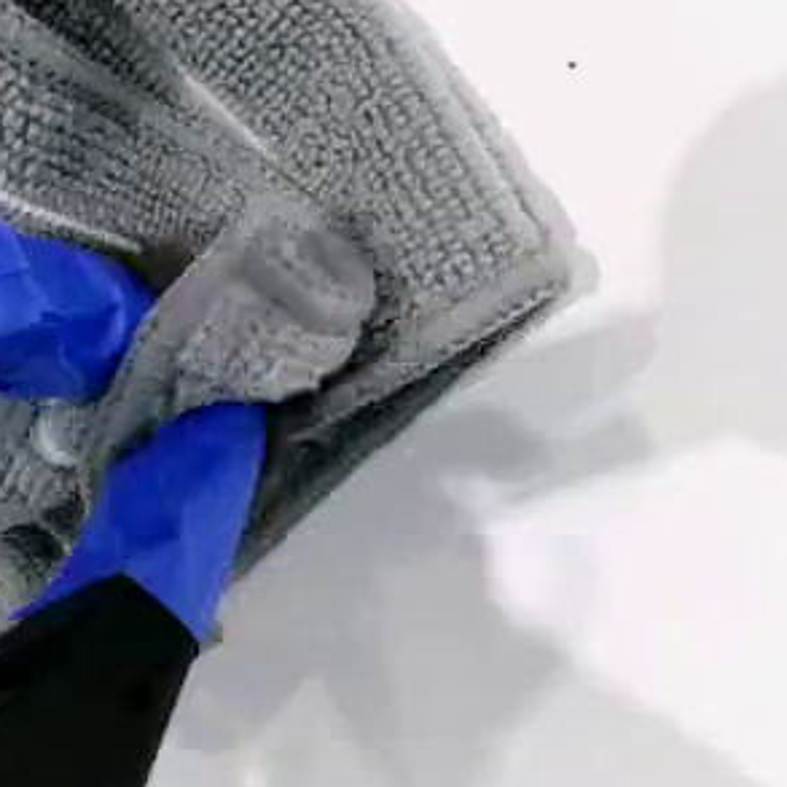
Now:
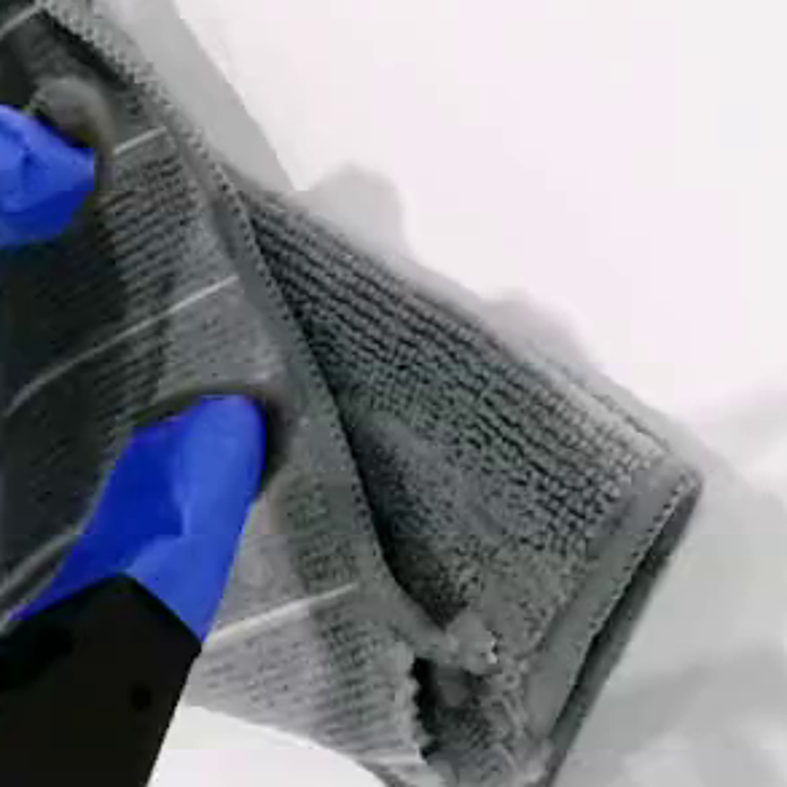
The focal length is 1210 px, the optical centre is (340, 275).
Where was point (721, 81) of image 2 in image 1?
out of view
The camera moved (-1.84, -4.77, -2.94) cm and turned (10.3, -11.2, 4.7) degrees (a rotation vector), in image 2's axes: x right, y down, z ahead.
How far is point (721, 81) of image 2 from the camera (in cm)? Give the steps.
Match in image 1: out of view, so can't triangulate
Estimated depth ≈ 15.2 cm
